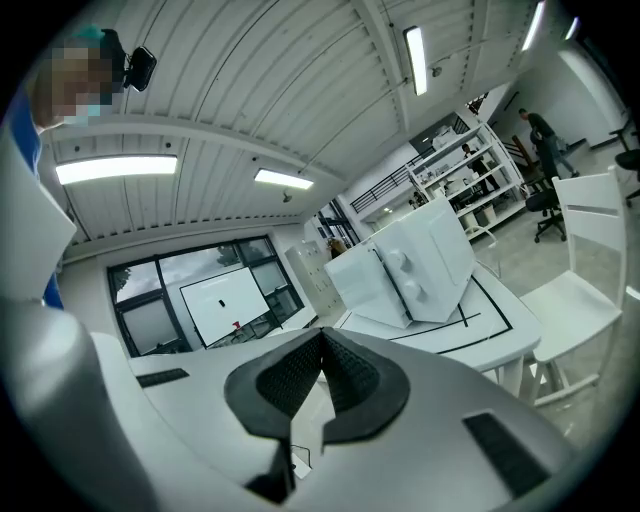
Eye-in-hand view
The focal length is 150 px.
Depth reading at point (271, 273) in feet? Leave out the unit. 11.8
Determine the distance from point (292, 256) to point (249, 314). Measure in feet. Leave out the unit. 5.6
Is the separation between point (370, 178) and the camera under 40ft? yes
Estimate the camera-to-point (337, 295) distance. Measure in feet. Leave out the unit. 12.1
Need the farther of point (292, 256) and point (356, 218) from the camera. point (356, 218)
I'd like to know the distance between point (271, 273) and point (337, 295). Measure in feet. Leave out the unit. 5.7
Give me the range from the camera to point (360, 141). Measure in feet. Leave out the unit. 8.5
